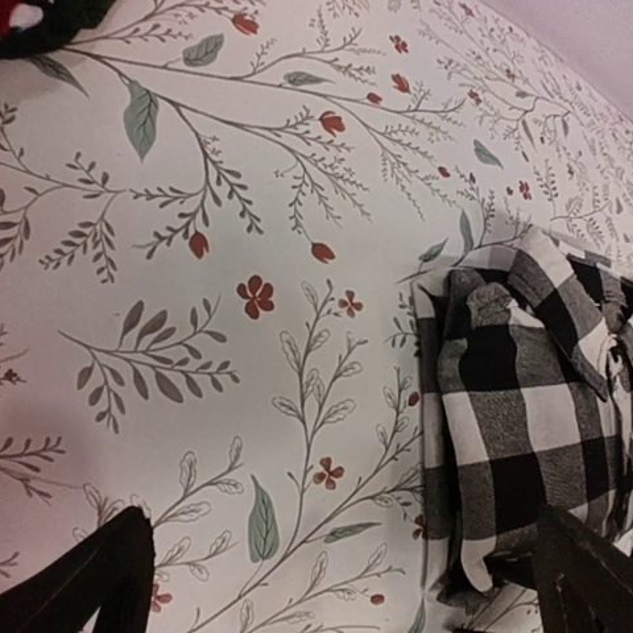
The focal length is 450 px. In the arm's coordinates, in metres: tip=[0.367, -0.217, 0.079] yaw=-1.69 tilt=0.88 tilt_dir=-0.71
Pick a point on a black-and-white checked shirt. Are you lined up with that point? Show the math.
Black-and-white checked shirt: pixel (545, 412)
Spot straight below the gripper: (229, 490)
Offset right in the image ≈ 0.154 m
Offset up in the image ≈ 0.028 m
Image right, in the arm's axes = (cos(yaw), sin(yaw)) = (cos(-1.69), sin(-1.69)) = (-0.119, -0.993)
Image up, in the arm's axes = (-sin(yaw), cos(yaw)) = (0.993, -0.119)
Move = offset right × image right + offset up × image up = 0.154 × (-0.119, -0.993) + 0.028 × (0.993, -0.119) = (0.009, -0.156) m
Target = tip + move = (0.367, -0.217) + (0.009, -0.156) = (0.376, -0.373) m
Distance to move = √(0.009² + (-0.156)²) = 0.156 m
Lined up (within 0.02 m)? 0.156 ≥ 0.02, so no
